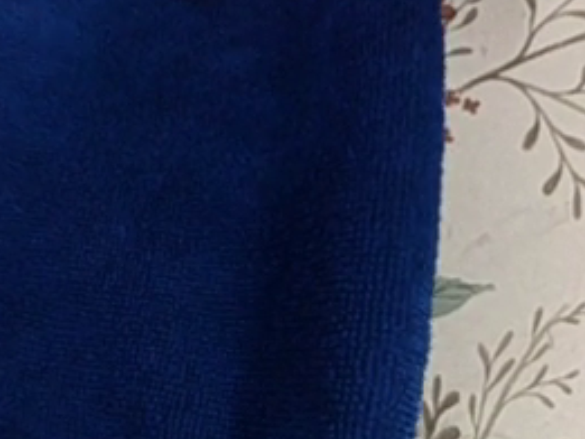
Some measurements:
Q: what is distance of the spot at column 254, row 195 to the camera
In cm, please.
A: Roughly 13.5 centimetres.
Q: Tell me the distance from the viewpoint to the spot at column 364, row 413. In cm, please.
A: Approximately 10.0 centimetres.
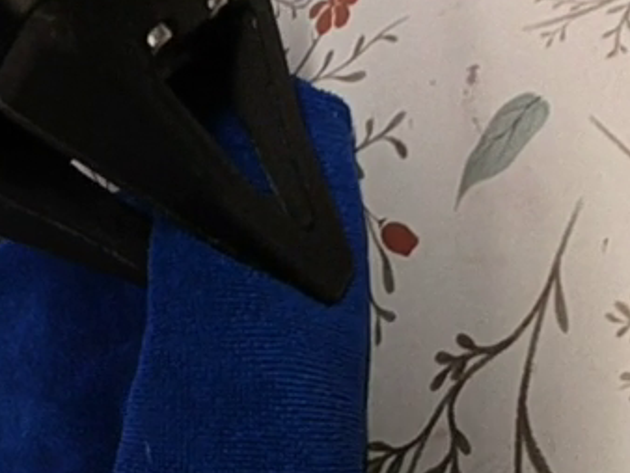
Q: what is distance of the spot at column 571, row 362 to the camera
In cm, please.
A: Roughly 11.9 centimetres.
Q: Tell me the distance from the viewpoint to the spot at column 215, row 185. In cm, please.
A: Approximately 10.7 centimetres.
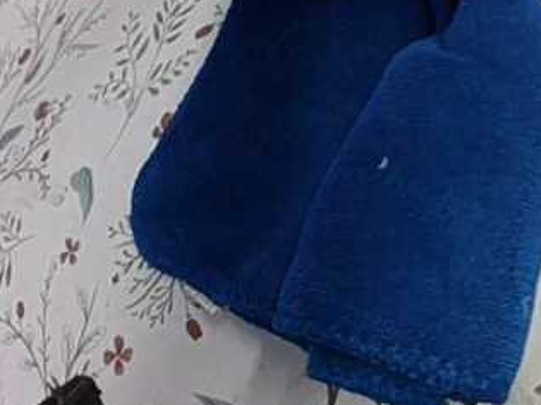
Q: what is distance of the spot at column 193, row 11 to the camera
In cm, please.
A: Roughly 26.0 centimetres.
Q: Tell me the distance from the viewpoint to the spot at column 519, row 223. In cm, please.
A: Approximately 11.8 centimetres.
